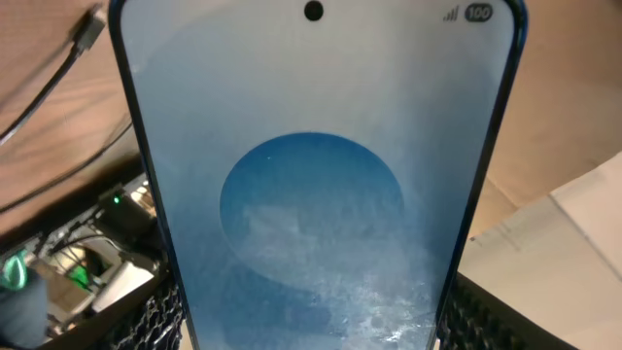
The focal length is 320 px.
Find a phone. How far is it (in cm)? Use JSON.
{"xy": [318, 105], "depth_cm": 6.4}
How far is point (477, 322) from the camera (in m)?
0.076
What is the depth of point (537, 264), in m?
2.299
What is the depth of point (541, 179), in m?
0.794
